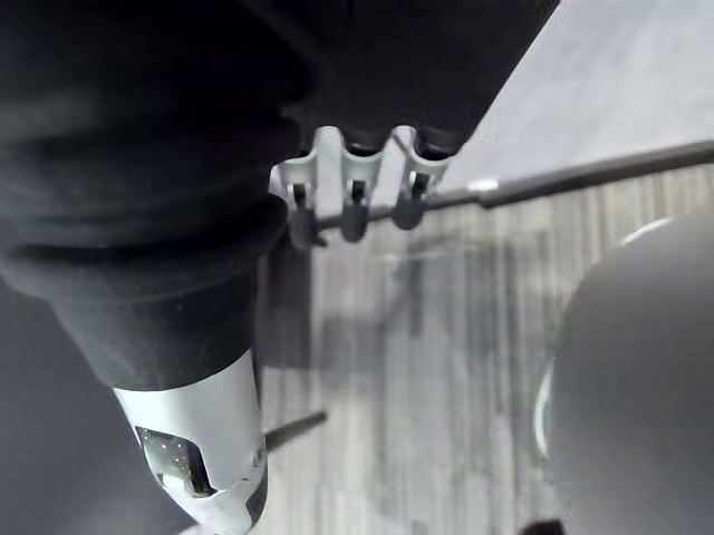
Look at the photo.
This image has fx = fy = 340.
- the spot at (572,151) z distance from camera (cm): 41.0
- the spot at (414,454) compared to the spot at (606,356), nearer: spot at (606,356)
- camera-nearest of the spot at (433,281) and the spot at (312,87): spot at (312,87)
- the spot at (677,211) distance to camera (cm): 41.9
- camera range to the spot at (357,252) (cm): 65.2
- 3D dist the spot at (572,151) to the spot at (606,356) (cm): 33.4
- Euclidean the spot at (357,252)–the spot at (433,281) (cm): 16.2
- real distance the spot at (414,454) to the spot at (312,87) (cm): 59.4
